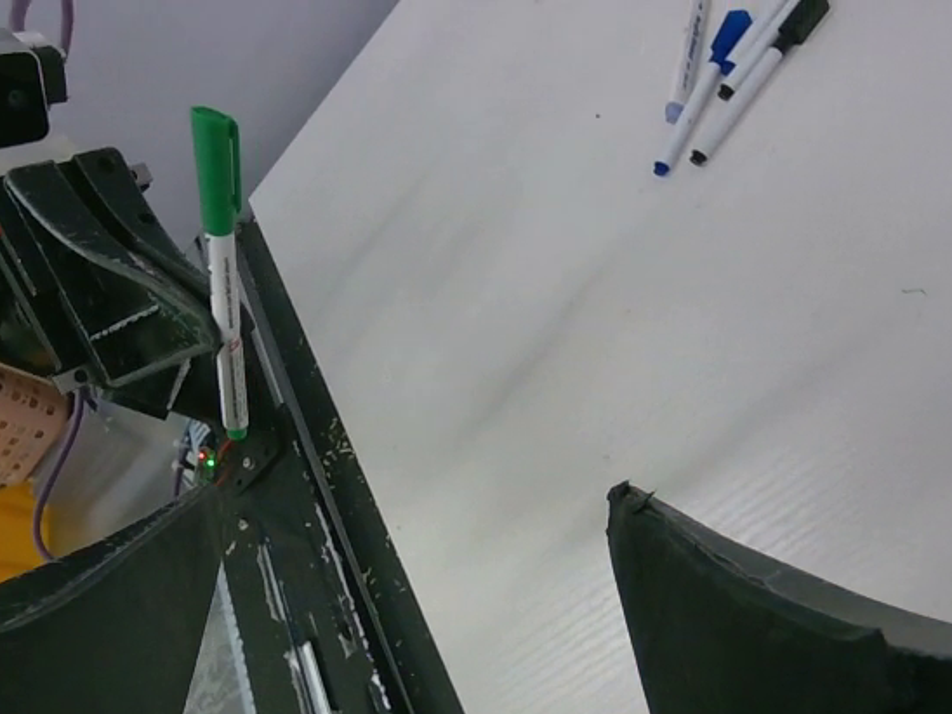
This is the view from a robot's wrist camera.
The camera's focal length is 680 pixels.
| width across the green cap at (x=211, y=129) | 13 mm. |
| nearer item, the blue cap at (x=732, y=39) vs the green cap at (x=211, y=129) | The green cap. |
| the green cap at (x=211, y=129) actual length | 40 mm. |
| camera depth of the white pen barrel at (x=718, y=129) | 387 mm. |
